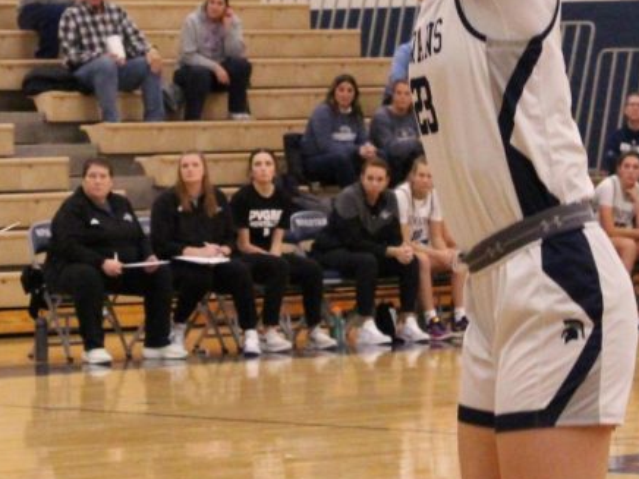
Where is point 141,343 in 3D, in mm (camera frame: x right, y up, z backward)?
(-1183, -691, -15777)

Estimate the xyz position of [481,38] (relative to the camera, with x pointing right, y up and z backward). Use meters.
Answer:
(0.28, 0.34, -4.07)

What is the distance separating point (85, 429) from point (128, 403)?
1281 millimetres

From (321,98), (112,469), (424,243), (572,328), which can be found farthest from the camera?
(321,98)

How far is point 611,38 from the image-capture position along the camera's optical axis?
2355 centimetres

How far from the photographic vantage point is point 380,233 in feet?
54.2

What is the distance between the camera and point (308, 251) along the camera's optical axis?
16919mm

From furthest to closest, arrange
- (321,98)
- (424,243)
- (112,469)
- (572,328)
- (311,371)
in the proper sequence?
1. (321,98)
2. (424,243)
3. (311,371)
4. (112,469)
5. (572,328)

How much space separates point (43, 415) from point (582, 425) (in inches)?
323

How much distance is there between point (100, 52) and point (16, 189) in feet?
5.77

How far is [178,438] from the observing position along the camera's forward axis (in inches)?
427

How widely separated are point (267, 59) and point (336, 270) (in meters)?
5.51

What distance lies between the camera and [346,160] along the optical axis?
18410mm

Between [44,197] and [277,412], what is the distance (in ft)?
20.3

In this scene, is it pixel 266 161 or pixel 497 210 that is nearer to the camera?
pixel 497 210

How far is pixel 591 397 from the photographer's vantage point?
4.01 m

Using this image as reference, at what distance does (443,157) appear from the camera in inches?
164

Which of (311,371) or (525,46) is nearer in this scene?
(525,46)

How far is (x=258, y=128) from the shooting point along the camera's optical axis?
64.9 feet

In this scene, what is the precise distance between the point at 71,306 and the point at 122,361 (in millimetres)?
578

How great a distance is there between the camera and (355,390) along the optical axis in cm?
1310

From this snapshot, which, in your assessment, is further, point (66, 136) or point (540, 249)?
point (66, 136)

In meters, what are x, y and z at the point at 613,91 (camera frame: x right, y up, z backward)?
(2.88, 1.45, -23.28)
